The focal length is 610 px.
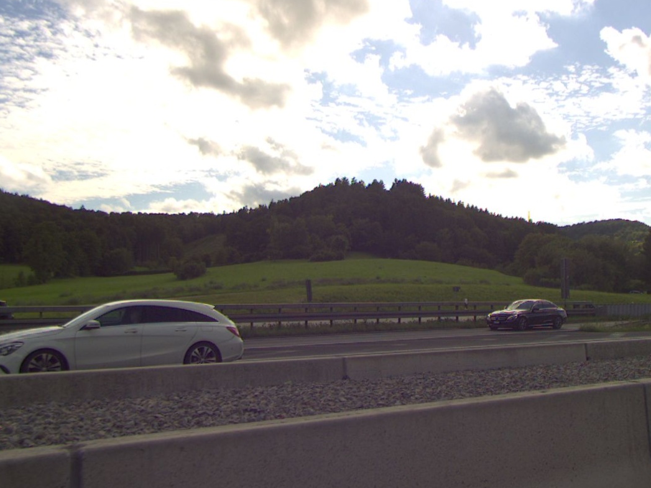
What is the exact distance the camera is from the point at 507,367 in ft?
20.3

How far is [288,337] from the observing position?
1238 cm

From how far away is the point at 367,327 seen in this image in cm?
2673

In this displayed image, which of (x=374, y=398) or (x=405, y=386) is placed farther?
(x=405, y=386)

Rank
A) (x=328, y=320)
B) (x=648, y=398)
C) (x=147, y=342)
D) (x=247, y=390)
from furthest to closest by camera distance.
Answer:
1. (x=328, y=320)
2. (x=147, y=342)
3. (x=247, y=390)
4. (x=648, y=398)

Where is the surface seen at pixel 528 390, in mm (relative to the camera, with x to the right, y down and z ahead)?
(1610, 1117, 4769)

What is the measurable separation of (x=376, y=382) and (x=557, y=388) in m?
1.46

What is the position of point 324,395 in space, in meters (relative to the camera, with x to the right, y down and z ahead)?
(-0.01, 1.08, 4.48)

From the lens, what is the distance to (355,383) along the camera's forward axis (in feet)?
16.6

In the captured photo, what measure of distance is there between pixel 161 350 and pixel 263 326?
6.67 feet

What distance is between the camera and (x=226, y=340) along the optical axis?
38.3ft

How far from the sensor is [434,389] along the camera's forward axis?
475 centimetres

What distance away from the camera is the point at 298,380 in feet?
17.5

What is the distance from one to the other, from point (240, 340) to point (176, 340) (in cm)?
125

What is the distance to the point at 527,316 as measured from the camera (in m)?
29.1

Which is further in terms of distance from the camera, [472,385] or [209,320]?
[209,320]

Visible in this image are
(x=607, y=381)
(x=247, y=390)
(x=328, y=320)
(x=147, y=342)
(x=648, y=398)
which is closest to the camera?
(x=648, y=398)

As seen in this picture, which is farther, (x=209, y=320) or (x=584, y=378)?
(x=209, y=320)

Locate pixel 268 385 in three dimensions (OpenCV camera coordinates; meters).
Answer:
(-0.46, 1.11, 4.97)

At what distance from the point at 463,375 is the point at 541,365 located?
1162 mm

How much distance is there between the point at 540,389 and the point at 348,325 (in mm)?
21946

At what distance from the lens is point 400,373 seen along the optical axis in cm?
577

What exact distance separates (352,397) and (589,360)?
350 centimetres
